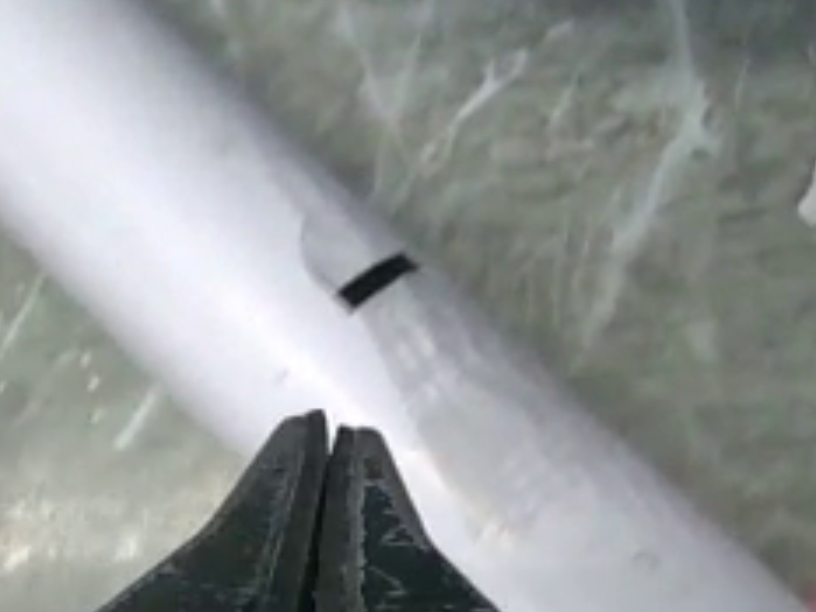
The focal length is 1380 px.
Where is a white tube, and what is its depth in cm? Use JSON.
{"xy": [152, 187], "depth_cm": 30.8}
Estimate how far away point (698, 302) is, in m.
0.361
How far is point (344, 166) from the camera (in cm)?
37.7
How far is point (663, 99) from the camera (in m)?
0.374
